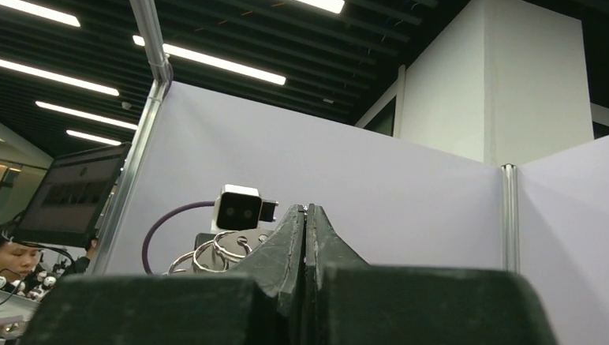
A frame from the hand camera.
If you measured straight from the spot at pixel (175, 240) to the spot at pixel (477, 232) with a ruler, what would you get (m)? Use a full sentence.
distance from the spot at pixel (175, 240) to the spot at pixel (477, 232) is roughly 0.79 m
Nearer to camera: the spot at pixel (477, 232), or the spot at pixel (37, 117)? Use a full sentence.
Of the spot at pixel (477, 232) and the spot at pixel (37, 117), the lower depth value goes to the spot at pixel (477, 232).
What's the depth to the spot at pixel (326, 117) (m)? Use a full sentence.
The spot at pixel (326, 117) is at a depth of 3.32 m.
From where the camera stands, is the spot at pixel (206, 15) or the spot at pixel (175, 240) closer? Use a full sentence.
The nearer to the camera, of the spot at pixel (206, 15) and the spot at pixel (175, 240), is the spot at pixel (175, 240).
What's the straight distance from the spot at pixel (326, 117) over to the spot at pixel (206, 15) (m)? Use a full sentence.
distance from the spot at pixel (326, 117) to the spot at pixel (206, 15) is roughly 1.39 m
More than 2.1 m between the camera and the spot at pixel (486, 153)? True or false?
False
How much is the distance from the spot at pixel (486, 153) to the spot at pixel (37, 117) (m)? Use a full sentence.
A string stretched from the spot at pixel (486, 153) to the spot at pixel (37, 117) would measure 5.15 m.
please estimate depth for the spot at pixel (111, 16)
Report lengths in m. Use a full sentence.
The z-distance from the camera to the spot at pixel (111, 16) is 2.72 m.
